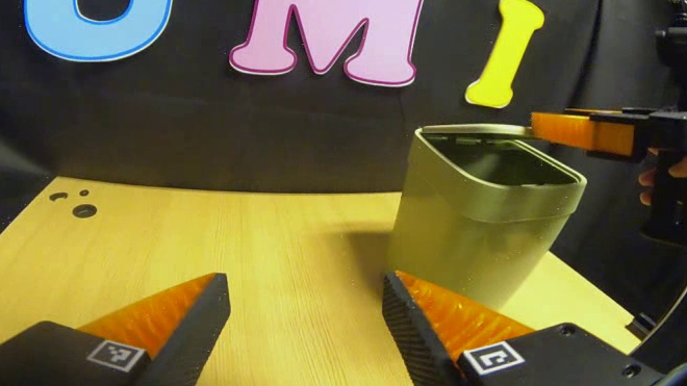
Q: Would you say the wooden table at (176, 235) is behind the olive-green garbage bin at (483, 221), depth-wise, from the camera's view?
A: Yes
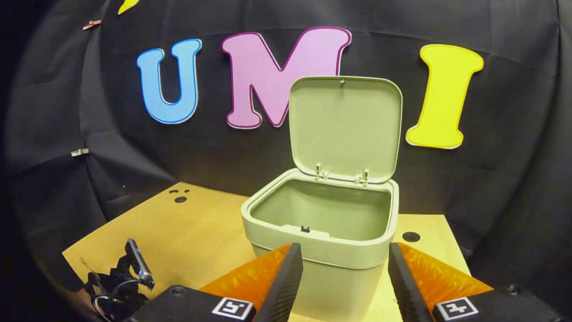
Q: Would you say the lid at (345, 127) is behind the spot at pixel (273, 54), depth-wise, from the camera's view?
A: No
